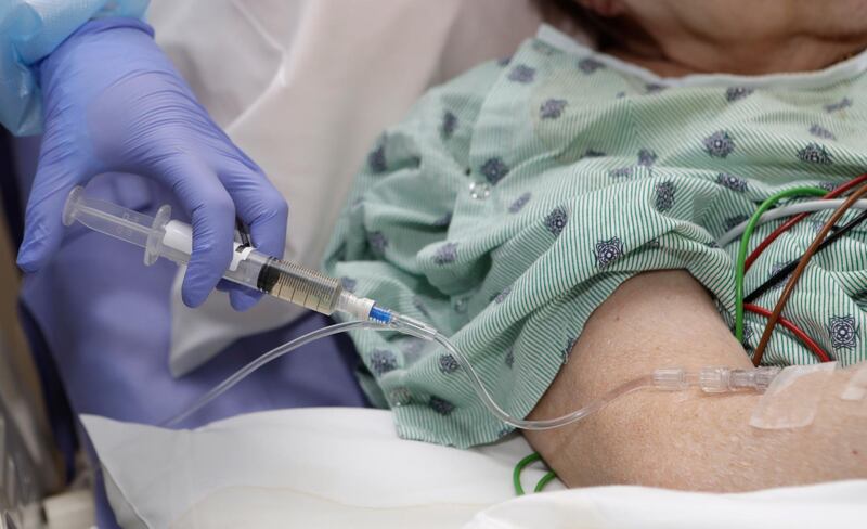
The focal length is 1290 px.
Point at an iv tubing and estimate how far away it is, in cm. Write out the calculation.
Pixel: (486, 398)
Endpoints: (160, 424), (763, 385)
Size in pixels = sqrt((763 - 160)^2 + (424 - 385)^2) = 604 px
True size: about 25.2 cm
Distance from the camera = focal length * true size / size in pixels = 1290 * 25.2 / 604 = 53.8 cm
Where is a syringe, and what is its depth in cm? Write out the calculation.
Pixel: (242, 261)
Endpoints: (66, 203), (434, 333)
Size in pixels = sqrt((434 - 66)^2 + (333 - 203)^2) = 390 px
True size: about 17.3 cm
Distance from the camera = focal length * true size / size in pixels = 1290 * 17.3 / 390 = 57.2 cm
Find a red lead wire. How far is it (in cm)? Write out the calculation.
Pixel: (792, 330)
Endpoints: (745, 304), (830, 358)
Size in pixels = sqrt((830 - 745)^2 + (358 - 304)^2) = 101 px
True size: about 4.4 cm
Distance from the camera = focal length * true size / size in pixels = 1290 * 4.4 / 101 = 56.2 cm
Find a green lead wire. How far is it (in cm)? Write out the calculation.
Pixel: (747, 242)
Endpoints: (735, 335), (786, 190)
Size in pixels = sqrt((786 - 735)^2 + (335 - 190)^2) = 154 px
True size: about 7.1 cm
Distance from the camera = focal length * true size / size in pixels = 1290 * 7.1 / 154 = 59.5 cm
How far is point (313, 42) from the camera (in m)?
0.712
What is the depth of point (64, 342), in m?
0.733
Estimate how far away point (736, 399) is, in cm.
52.0
